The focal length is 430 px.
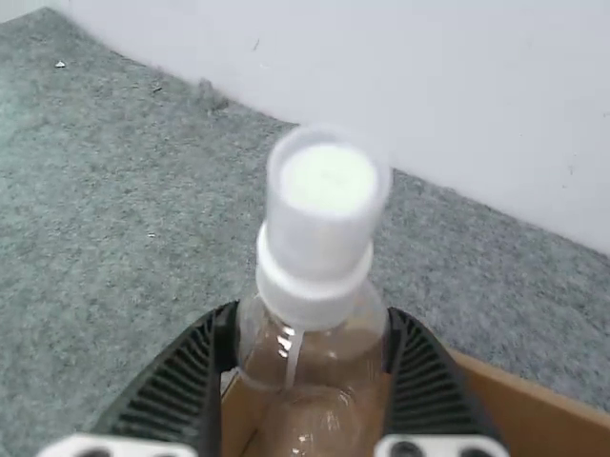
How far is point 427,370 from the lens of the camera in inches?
3.93

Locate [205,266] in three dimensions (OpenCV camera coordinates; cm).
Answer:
(-6.1, 2.1, 23.9)

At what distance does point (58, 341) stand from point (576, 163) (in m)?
0.288

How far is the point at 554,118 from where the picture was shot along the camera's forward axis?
0.783 ft

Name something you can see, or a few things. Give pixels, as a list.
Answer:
- clear bottle [310,382]

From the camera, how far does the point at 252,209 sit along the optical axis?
27.3cm

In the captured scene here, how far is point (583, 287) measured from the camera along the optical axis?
24.4 centimetres

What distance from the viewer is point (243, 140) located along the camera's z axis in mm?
328

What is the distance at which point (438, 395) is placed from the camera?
0.091 metres

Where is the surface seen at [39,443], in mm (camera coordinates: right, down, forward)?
(-110, 86, 171)

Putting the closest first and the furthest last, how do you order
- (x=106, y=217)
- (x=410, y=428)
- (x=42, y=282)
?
(x=410, y=428) < (x=42, y=282) < (x=106, y=217)

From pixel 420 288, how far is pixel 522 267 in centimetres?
6.6

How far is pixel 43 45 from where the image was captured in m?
0.414

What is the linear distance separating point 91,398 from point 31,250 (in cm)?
10.4

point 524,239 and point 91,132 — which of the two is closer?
point 524,239

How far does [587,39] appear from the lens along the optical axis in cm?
20.9

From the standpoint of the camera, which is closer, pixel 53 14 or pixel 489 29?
pixel 489 29

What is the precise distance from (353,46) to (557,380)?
0.226 metres
